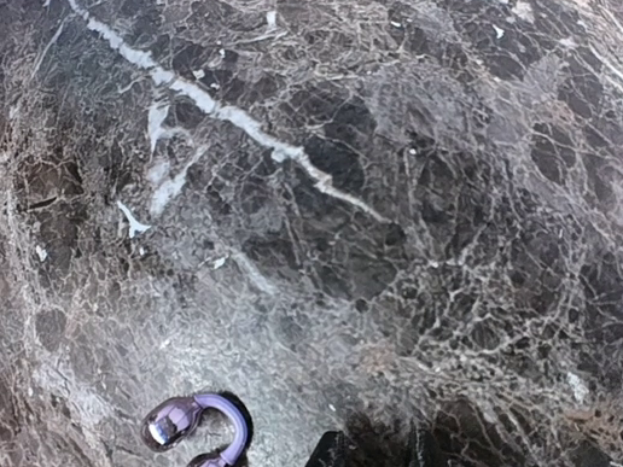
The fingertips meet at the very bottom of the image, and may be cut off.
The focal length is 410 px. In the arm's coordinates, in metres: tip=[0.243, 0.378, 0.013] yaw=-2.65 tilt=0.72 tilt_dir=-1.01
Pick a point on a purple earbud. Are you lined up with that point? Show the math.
Purple earbud: pixel (174, 419)
Going straight down, the gripper lands at: (375, 445)
Gap right in the picture ≈ -0.051 m
Gap up in the picture ≈ 0.005 m
Picture right, in the arm's axes = (cos(yaw), sin(yaw)) = (cos(-2.65), sin(-2.65)) = (-0.882, -0.472)
Picture up, in the arm's axes = (-sin(yaw), cos(yaw)) = (0.472, -0.882)
Move = gap right × picture right + gap up × picture up = -0.051 × (-0.882, -0.472) + 0.005 × (0.472, -0.882) = (0.047, 0.020) m
Goal = tip + move = (0.243, 0.378) + (0.047, 0.020) = (0.290, 0.398) m
Length of the move = √(0.047² + 0.020²) = 0.051 m
Lined up (within 0.02 m)? 0.051 ≥ 0.02, so no
